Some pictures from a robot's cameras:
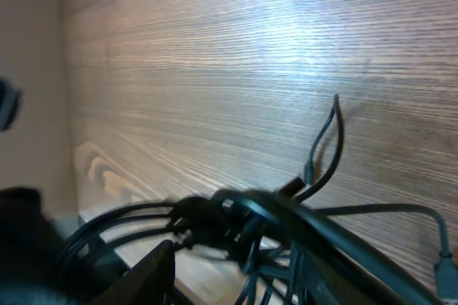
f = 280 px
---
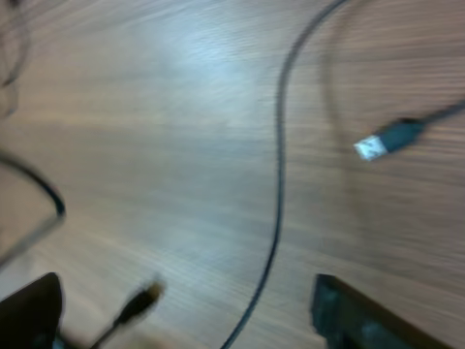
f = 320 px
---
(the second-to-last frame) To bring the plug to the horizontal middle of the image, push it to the left.
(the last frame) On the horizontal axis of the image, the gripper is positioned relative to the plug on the left.
